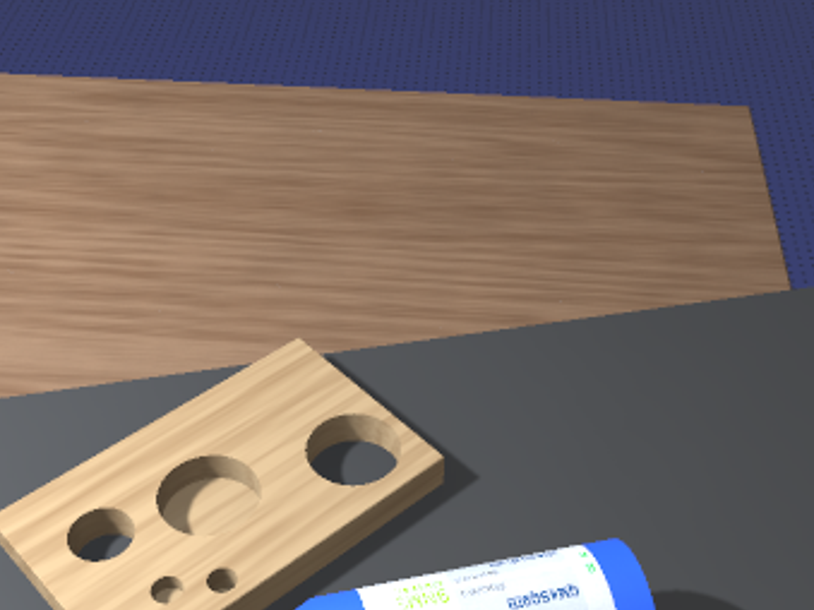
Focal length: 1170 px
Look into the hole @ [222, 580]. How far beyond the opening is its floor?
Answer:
1.5 centimetres
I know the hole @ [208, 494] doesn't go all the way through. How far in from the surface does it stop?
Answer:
1.7 centimetres
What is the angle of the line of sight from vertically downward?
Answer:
48°
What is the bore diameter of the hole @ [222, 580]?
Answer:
1.3 centimetres
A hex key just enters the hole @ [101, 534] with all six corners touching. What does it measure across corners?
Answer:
3.0 centimetres
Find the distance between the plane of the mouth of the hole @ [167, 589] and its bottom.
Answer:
0.9 centimetres
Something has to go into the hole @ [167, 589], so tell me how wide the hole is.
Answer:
1.4 centimetres
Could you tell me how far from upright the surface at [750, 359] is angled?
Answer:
90°
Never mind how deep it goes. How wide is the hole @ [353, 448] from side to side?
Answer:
4.5 centimetres
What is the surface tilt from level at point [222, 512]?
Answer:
0°
